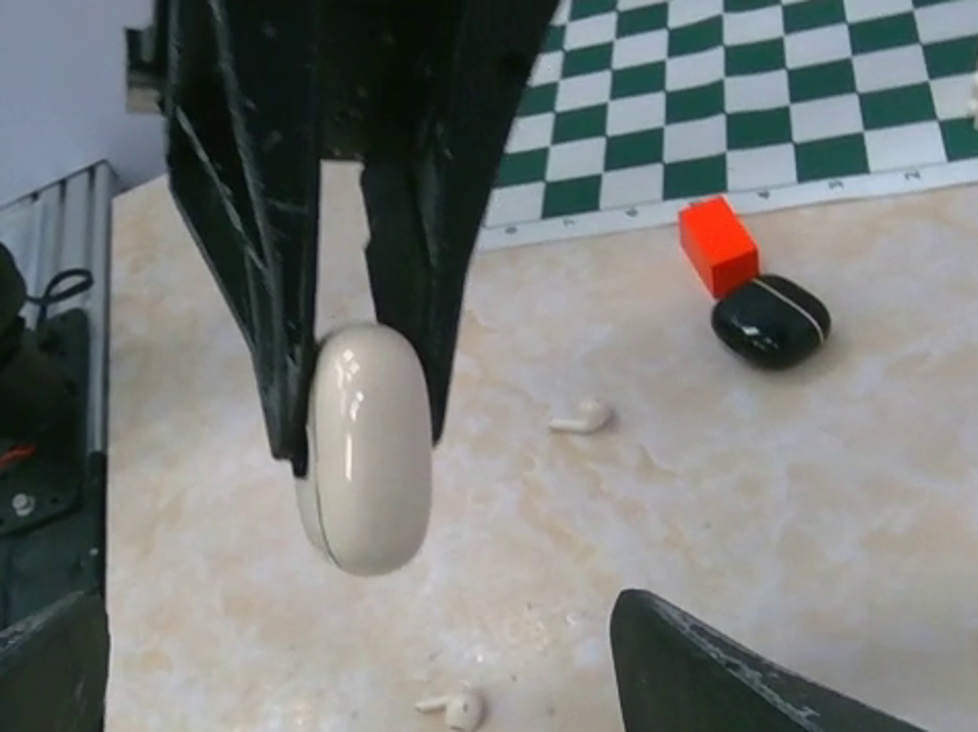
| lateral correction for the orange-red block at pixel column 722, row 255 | right |
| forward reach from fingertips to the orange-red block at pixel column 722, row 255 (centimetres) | 31 |
